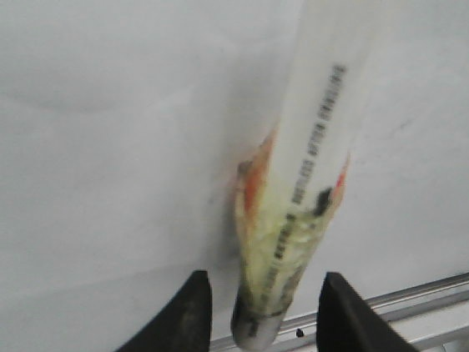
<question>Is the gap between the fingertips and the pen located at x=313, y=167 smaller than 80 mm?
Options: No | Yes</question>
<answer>Yes</answer>
